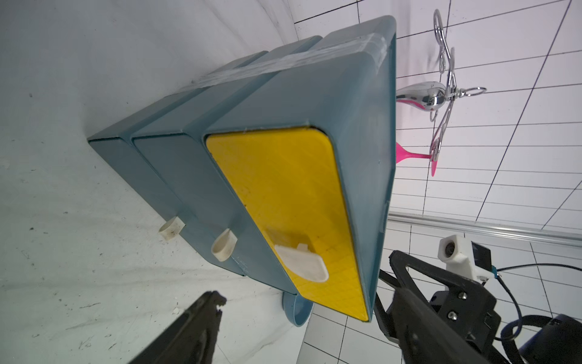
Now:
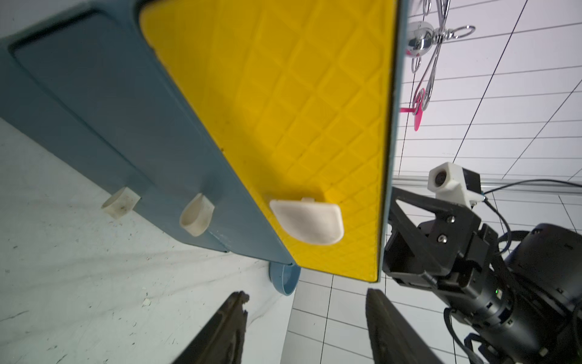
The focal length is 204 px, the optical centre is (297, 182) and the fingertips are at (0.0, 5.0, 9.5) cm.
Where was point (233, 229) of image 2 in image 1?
[250, 258]
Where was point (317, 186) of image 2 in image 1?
[307, 236]
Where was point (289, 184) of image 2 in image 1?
[288, 232]
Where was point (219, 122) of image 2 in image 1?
[244, 191]
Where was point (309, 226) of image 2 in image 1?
[303, 266]
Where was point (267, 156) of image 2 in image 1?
[273, 214]
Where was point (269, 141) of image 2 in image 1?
[275, 205]
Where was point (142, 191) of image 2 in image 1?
[186, 220]
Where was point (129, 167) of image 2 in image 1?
[181, 203]
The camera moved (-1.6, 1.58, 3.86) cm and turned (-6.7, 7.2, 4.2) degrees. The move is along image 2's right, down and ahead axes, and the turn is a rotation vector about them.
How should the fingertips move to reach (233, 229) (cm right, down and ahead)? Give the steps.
Same point in image 1: (250, 258)
Lens distortion: small
Without the rotation = (250, 258) rotated by (6.7, -7.2, -4.2) degrees = (229, 238)
Shift in y = 238 - 229 = 9 px, too small to triangulate
Depth ≈ 16.2 cm
Right of the camera ≈ -5.1 cm
Down from the camera ≈ 3.5 cm
From the fingertips = (right, down, depth) - fingertips = (-5.1, 3.5, 16.2) - (0.0, 5.0, 9.5) = (-5.1, -1.5, 6.7) cm
Would closing now pinch that exact spot? no
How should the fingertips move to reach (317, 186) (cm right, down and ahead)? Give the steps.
Same point in image 1: (307, 236)
Lens distortion: small
Without the rotation = (307, 236) rotated by (6.7, -7.2, -4.2) degrees = (284, 211)
Shift in x = 284 - 317 = -33 px
Pixels from centre = 284 - 297 = -13 px
Depth = (focal length * move right - pixels from centre * move ahead) / shift = (204 * (-1.6) - (-13) * 3.86) / (-33) = (-326.4 - (-50.18)) / (-33) = -276.22 / (-33) = 8.4 cm
Right of the camera = (x - centre x) * depth / focal length = (317 - 297) * 8.4 / 204 = 0.8 cm
Down from the camera = (y - centre y) * depth / focal length = (186 - 182) * 8.4 / 204 = 0.2 cm
From the fingertips = (right, down, depth) - fingertips = (0.8, 0.2, 8.4) - (0.0, 5.0, 9.5) = (0.8, -4.8, -1.1) cm
Would closing now pinch that exact spot? no
